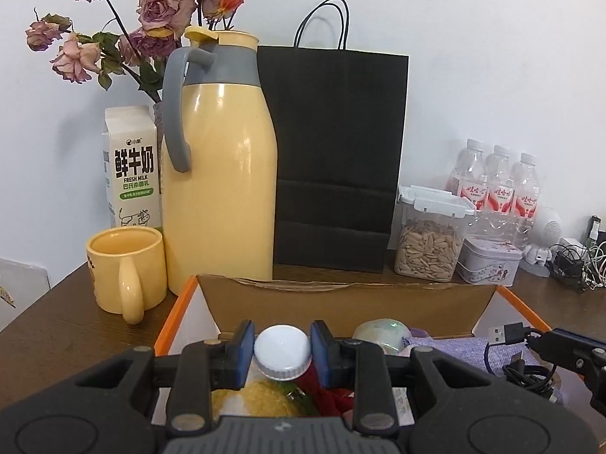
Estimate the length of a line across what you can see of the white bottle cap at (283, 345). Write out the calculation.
Actual span ~ 2.4 cm
Edges: (283, 324), (283, 381)
Span in the image = 381 - 324 = 57 px
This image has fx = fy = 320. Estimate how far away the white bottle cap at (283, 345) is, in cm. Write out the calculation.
Distance = focal length * actual span / span in the image = 320 * 2.4 / 57 = 13.5 cm
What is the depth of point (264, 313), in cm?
30.3
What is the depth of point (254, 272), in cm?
38.0
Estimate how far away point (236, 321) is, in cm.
30.7
